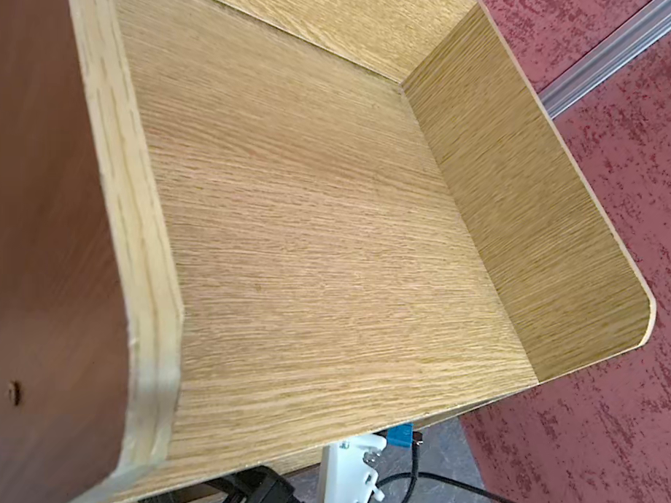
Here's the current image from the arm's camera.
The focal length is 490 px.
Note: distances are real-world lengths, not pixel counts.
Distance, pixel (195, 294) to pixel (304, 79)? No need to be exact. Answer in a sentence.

In the real scene, pixel (195, 294) and pixel (304, 79) are separated by 7 in, point to point.

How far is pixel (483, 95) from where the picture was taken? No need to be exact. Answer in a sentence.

The distance between the lens and pixel (483, 95) is 15 in.

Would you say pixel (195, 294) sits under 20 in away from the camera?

Yes

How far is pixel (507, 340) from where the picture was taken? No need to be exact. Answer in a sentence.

Seen from the camera, pixel (507, 340) lies at a depth of 13 in.

